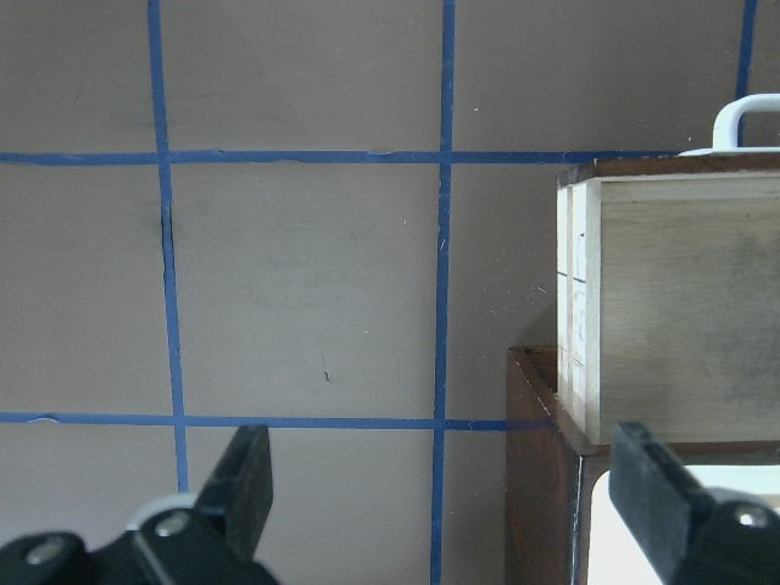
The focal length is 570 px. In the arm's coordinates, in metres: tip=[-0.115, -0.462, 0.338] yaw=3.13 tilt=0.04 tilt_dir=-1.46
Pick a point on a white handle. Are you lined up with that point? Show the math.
White handle: pixel (762, 102)
Spot straight below the gripper: (424, 274)
Gap right in the image ≈ 0.193 m
Gap up in the image ≈ 0.114 m
Image right, in the arm's axes = (cos(yaw), sin(yaw)) = (cos(3.13), sin(3.13)) = (-1.000, 0.012)
Image up, in the arm's axes = (-sin(yaw), cos(yaw)) = (-0.012, -1.000)
Move = gap right × image right + gap up × image up = 0.193 × (-1.000, 0.012) + 0.114 × (-0.012, -1.000) = (-0.194, -0.112) m
Target = tip + move = (-0.115, -0.462) + (-0.194, -0.112) = (-0.309, -0.574) m
Distance to move = √((-0.194)² + (-0.112)²) = 0.224 m
Lined up (within 0.02 m)? 0.224 ≥ 0.02, so no
